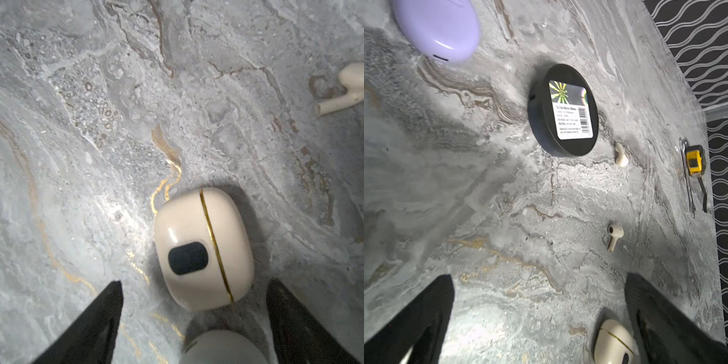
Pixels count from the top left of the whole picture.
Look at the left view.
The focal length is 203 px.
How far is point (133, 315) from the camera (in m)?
0.120
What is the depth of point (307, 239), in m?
0.110
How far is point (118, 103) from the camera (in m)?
0.125
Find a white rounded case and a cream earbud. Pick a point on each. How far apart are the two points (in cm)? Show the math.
White rounded case: pixel (222, 347), depth ≈ 9.7 cm
Cream earbud: pixel (354, 87), depth ≈ 10.3 cm
Gap in the image plane ≈ 13.7 cm
Depth gap = 10.3 - 9.7 = 0.6 cm
Total distance = √(gap in the image plane² + depth gap²) = √(13.7² + 0.6²) = 13.7 cm
